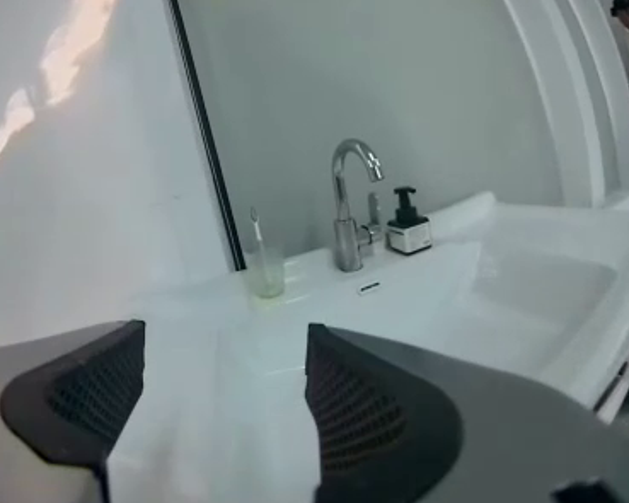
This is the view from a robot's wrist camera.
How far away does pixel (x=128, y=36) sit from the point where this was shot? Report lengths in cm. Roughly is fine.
Approximately 36 cm.

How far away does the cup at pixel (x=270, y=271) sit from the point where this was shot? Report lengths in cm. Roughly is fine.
Approximately 50 cm.

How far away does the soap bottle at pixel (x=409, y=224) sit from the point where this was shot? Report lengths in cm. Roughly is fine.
Approximately 58 cm.

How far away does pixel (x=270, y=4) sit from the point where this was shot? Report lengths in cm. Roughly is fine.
Approximately 58 cm.

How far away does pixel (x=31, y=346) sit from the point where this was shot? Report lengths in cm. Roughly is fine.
Approximately 4 cm.

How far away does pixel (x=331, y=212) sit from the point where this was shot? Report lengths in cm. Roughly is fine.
Approximately 77 cm.

